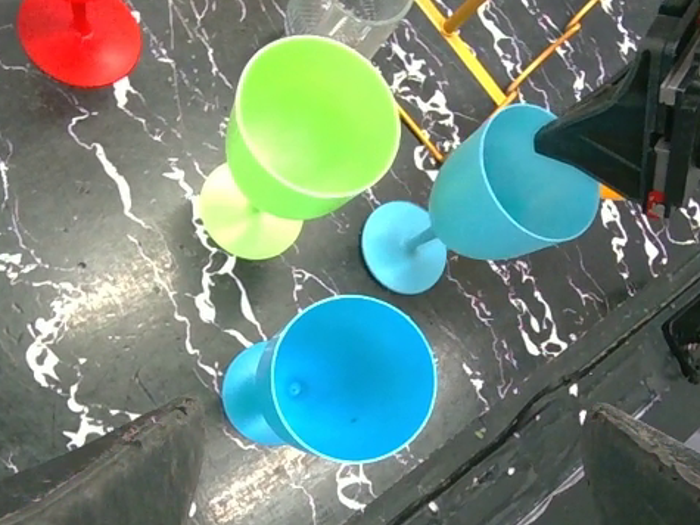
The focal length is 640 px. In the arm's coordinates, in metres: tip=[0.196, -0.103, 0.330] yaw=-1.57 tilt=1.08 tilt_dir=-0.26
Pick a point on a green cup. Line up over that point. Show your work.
Green cup: pixel (313, 131)
Going straight down, the gripper lands at: (191, 420)
Gap right in the image ≈ 0.041 m
Gap up in the image ≈ 0.164 m
Image right, in the arm's axes = (cos(yaw), sin(yaw)) = (cos(-1.57), sin(-1.57)) = (0.001, -1.000)
Image up, in the arm's axes = (-sin(yaw), cos(yaw)) = (1.000, 0.001)
Move = gap right × image right + gap up × image up = 0.041 × (0.001, -1.000) + 0.164 × (1.000, 0.001) = (0.164, -0.041) m
Goal = tip + move = (0.196, -0.103) + (0.164, -0.041) = (0.360, -0.144) m
Length of the move = √(0.164² + (-0.041)²) = 0.169 m
Already lined up (within 0.02 m)? 0.169 ≥ 0.02, so no
